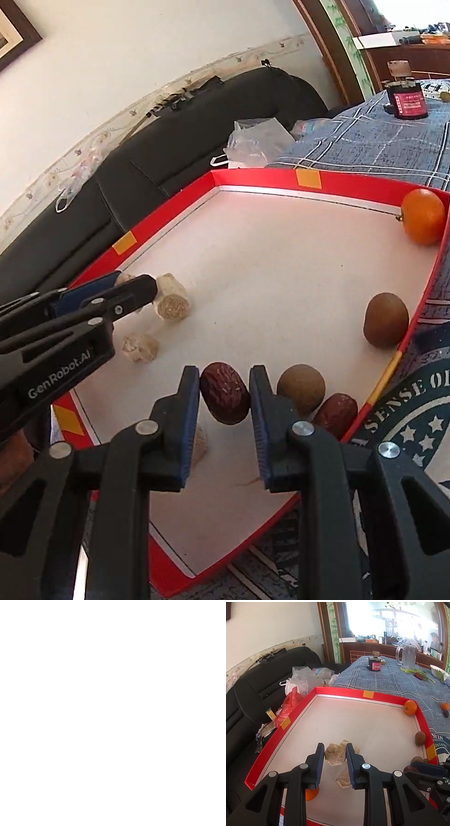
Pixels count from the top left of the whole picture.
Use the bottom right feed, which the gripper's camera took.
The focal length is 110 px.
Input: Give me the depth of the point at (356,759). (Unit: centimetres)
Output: 8.6
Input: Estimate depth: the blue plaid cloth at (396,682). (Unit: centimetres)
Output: 32.8
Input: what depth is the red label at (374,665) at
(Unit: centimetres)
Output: 40.5
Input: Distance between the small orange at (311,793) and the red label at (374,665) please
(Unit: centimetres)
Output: 47.1
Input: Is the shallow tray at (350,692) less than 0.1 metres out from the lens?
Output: No
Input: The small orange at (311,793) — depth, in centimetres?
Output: 8.4
